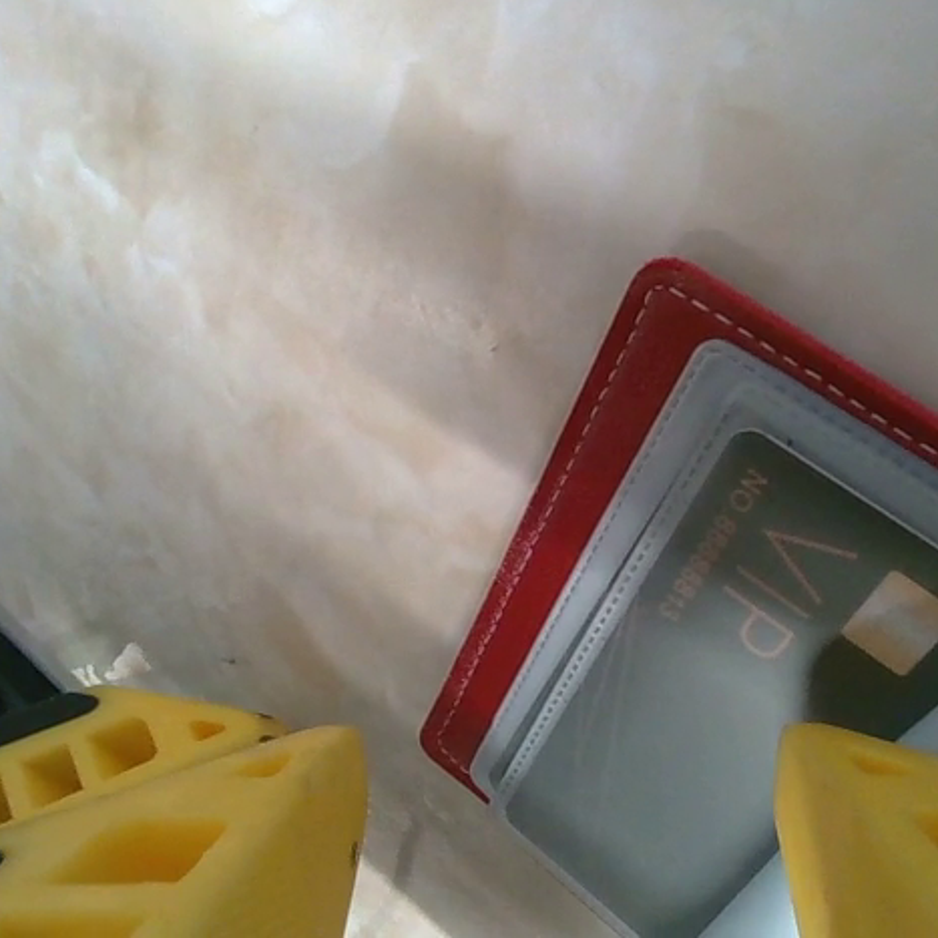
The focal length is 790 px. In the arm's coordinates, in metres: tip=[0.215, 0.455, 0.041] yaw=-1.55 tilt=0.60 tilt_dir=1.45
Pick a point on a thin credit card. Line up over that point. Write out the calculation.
Thin credit card: pixel (790, 605)
Spot straight below the gripper: (657, 670)
Offset right in the picture ~ 0.017 m
Offset up in the picture ~ 0.017 m
Picture right, in the arm's axes = (cos(yaw), sin(yaw)) = (cos(-1.55), sin(-1.55)) = (0.021, -1.000)
Picture up, in the arm's axes = (-sin(yaw), cos(yaw)) = (1.000, 0.021)
Move = offset right * picture right + offset up * picture up = 0.017 * (0.021, -1.000) + 0.017 * (1.000, 0.021) = (0.017, -0.017) m
New position = tip + move = (0.215, 0.455) + (0.017, -0.017) = (0.232, 0.438) m
Length of the move = sqrt(0.017**2 + (-0.017)**2) = 0.024 m
Already lined up (within 0.02 m)? 0.024 >= 0.02, so no
